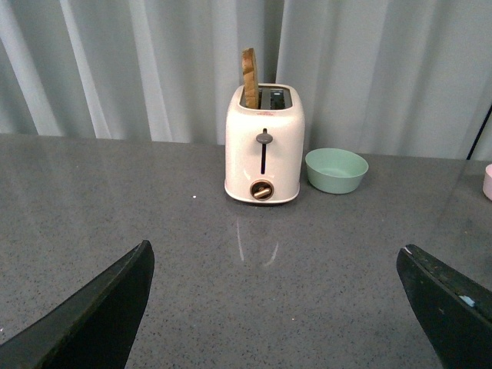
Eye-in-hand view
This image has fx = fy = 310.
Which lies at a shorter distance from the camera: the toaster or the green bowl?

the toaster

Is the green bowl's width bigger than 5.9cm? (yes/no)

yes

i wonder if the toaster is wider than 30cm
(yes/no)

no

